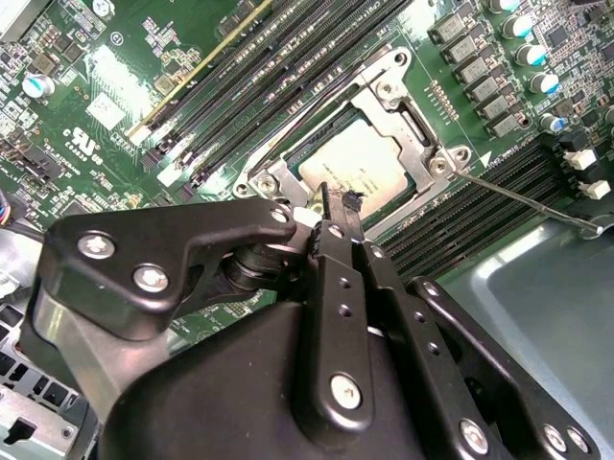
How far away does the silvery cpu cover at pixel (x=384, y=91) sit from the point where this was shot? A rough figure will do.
166 millimetres
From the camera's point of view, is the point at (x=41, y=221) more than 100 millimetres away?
yes
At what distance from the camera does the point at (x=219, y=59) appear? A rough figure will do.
161 millimetres
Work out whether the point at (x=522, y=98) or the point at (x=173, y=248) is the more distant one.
the point at (x=522, y=98)
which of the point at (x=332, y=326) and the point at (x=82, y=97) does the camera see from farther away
the point at (x=82, y=97)
